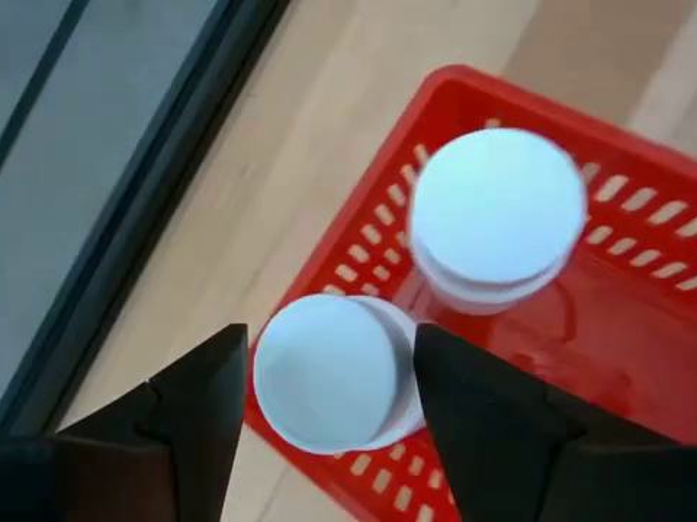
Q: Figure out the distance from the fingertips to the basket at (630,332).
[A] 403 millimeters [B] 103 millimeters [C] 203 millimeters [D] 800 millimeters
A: [B]
